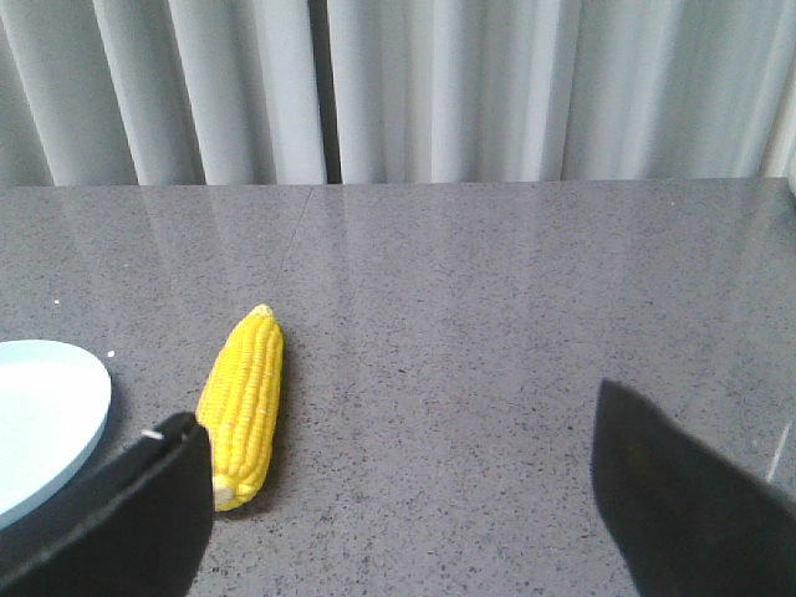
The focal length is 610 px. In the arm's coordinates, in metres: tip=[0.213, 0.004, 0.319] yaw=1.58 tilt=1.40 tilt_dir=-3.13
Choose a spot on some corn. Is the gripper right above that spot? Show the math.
Corn: pixel (239, 403)
Where the gripper would land: below the picture
Offset right in the picture ≈ -0.108 m
Offset up in the picture ≈ 0.199 m
Picture right, in the arm's axes = (cos(yaw), sin(yaw)) = (cos(1.58), sin(1.58)) = (-0.009, 1.000)
Picture up, in the arm's axes = (-sin(yaw), cos(yaw)) = (-1.000, -0.009)
Move = offset right · picture right + offset up · picture up = -0.108 · (-0.009, 1.000) + 0.199 · (-1.000, -0.009) = (-0.198, -0.110) m
Goal = tip + move = (0.213, 0.004) + (-0.198, -0.110) = (0.015, -0.106) m
Distance to move = √((-0.198)² + (-0.110)²) = 0.227 m
Lined up (within 0.02 m)? 0.227 ≥ 0.02, so no
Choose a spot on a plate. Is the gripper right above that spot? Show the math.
Plate: pixel (54, 382)
Where the gripper would land: below the picture
Offset right in the picture ≈ -0.266 m
Offset up in the picture ≈ 0.268 m
Picture right, in the arm's axes = (cos(yaw), sin(yaw)) = (cos(1.58), sin(1.58)) = (-0.009, 1.000)
Picture up, in the arm's axes = (-sin(yaw), cos(yaw)) = (-1.000, -0.009)
Move = offset right · picture right + offset up · picture up = -0.266 · (-0.009, 1.000) + 0.268 · (-1.000, -0.009) = (-0.266, -0.268) m
Goal = tip + move = (0.213, 0.004) + (-0.266, -0.268) = (-0.053, -0.264) m
Distance to move = √((-0.266)² + (-0.268)²) = 0.378 m
Lined up (within 0.02 m)? 0.378 ≥ 0.02, so no
